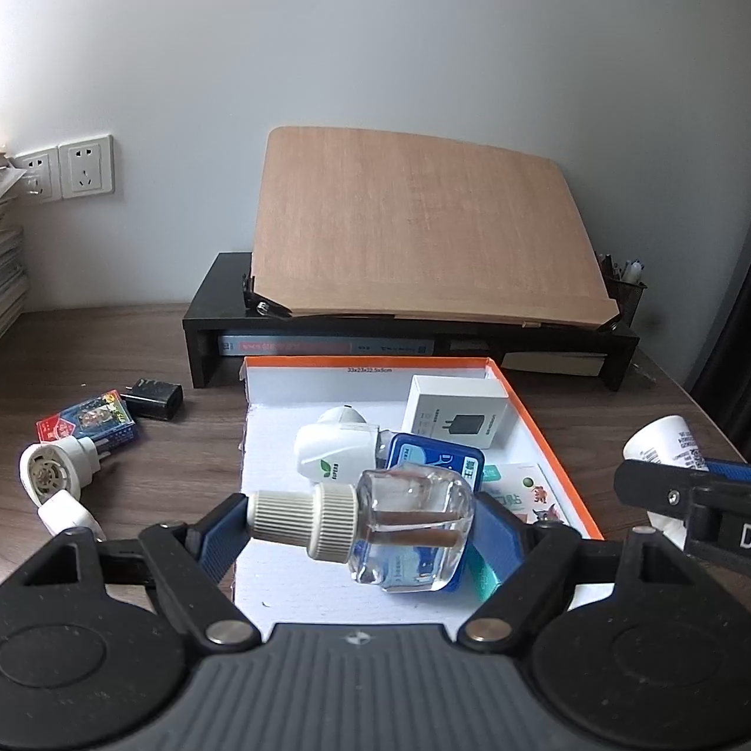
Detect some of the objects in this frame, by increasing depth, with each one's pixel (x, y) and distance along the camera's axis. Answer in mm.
white plastic device: [61, 512], 228 mm
white cardboard box: [274, 583], 255 mm
blue box: [468, 461], 256 mm
white plastic device: [69, 463], 264 mm
white plug-in device: [337, 448], 293 mm
small red blue box: [104, 418], 338 mm
white charger box: [465, 411], 344 mm
black power adapter: [151, 399], 362 mm
black pen holder: [627, 296], 552 mm

